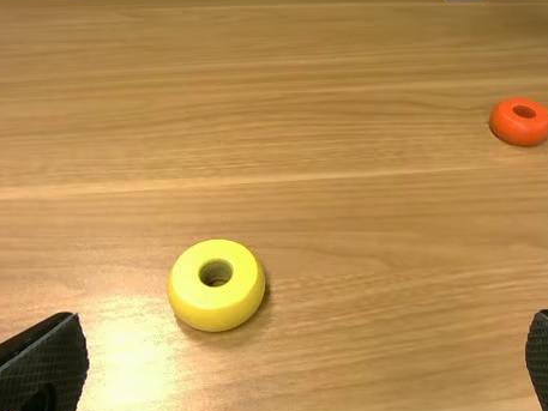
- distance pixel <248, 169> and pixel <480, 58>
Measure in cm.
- 27.2 cm
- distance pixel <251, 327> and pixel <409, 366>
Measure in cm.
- 7.8 cm
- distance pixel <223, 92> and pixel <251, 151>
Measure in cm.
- 8.1 cm
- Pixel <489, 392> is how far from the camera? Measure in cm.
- 21.2 cm
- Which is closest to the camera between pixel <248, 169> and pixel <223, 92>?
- pixel <248, 169>
